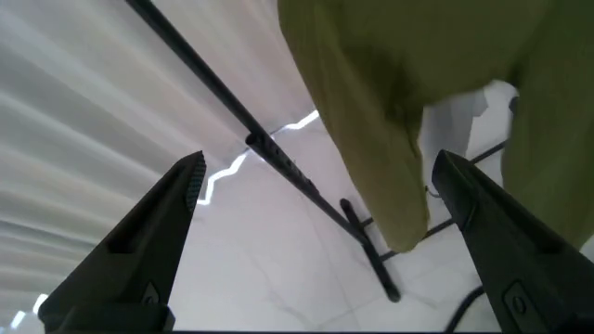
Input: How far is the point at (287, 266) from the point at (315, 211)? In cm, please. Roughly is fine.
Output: 24
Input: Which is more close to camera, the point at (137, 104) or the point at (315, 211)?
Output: point at (137, 104)
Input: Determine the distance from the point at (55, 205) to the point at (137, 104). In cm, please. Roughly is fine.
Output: 56
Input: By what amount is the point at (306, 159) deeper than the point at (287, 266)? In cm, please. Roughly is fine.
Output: 18
